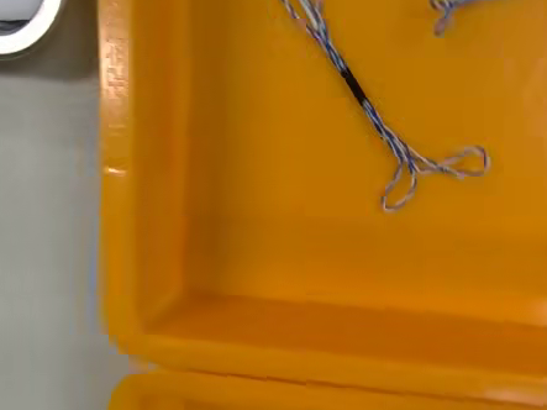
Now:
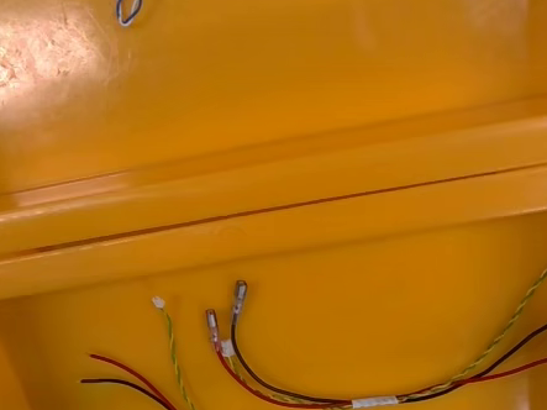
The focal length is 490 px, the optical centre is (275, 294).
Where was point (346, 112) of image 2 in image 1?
[529, 315]
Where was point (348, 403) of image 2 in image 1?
out of view
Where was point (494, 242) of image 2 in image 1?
out of view
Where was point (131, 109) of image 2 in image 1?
[364, 268]
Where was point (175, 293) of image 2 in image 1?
[347, 409]
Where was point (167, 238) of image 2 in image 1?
[410, 404]
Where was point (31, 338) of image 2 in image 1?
out of view
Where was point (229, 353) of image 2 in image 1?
out of view
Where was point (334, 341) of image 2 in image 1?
out of view
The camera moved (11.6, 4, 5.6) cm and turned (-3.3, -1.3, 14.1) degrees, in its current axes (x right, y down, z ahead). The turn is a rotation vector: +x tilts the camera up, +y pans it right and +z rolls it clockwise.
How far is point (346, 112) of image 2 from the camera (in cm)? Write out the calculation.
In image 1: (529, 315)
Lens distortion: small
With the camera's turn undone = (529, 315) rotated by (3.3, 1.3, -14.1) degrees = (538, 222)
Shift in x = 538 - 346 = 192 px
Pixels from centre = 538 - 275 = 263 px
Depth = (focal length * move right - pixels from centre * move ahead) / shift = (490 * 11.6 - 263 * 5.6) / 192 = (5684 - 1472.8) / 192 = 4211.2 / 192 = 21.9 cm
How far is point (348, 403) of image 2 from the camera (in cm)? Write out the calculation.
In image 1: out of view, so can't triangulate
Depth by eye: about 26.0 cm
